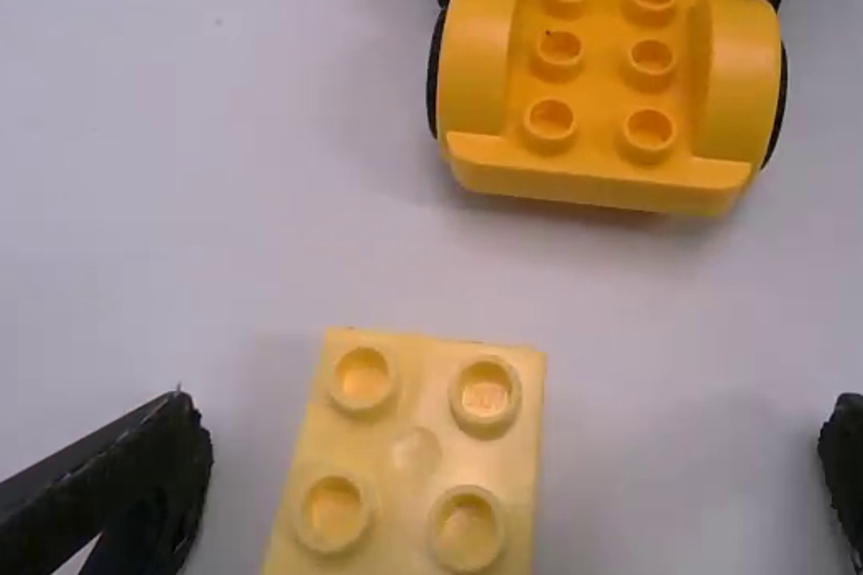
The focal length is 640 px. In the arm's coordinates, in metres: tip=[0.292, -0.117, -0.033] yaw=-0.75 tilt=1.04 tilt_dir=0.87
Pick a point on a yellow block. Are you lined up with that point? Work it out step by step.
Yellow block: at (413, 477)
Going straight down, the gripper lands at: (508, 432)
Gap right in the image ≈ -0.012 m
Gap up in the image ≈ -0.008 m
Image right, in the arm's axes = (cos(yaw), sin(yaw)) = (cos(-0.75), sin(-0.75)) = (0.732, -0.682)
Image up, in the arm's axes = (-sin(yaw), cos(yaw)) = (0.682, 0.732)
Move = gap right × image right + gap up × image up = -0.012 × (0.732, -0.682) + (-0.008) × (0.682, 0.732) = (-0.014, 0.002) m
New position = tip + move = (0.292, -0.117) + (-0.014, 0.002) = (0.278, -0.115) m
Distance to move = √((-0.014)² + 0.002²) = 0.014 m
Lined up (within 0.02 m)? 0.014 < 0.02, so yes
